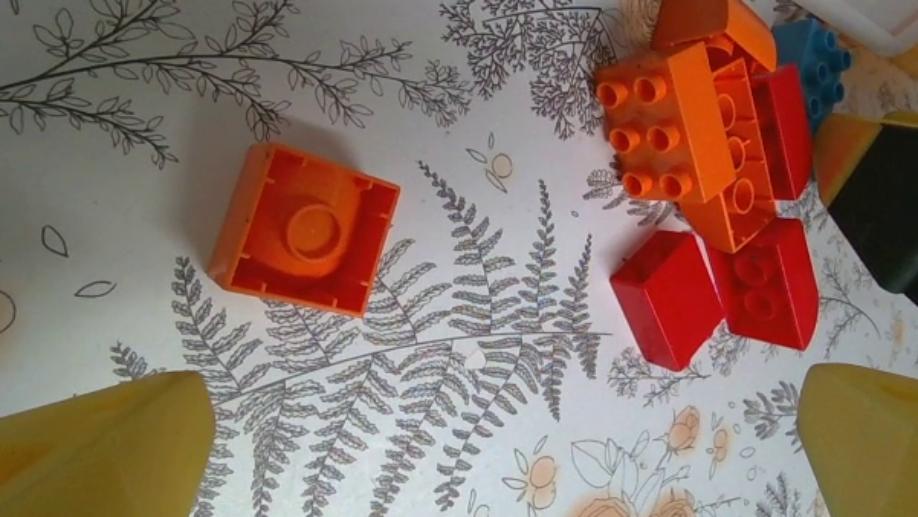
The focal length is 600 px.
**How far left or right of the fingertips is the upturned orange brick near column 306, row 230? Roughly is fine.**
4 centimeters left.

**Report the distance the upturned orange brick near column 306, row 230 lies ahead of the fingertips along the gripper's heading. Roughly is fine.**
Roughly 4 centimeters.

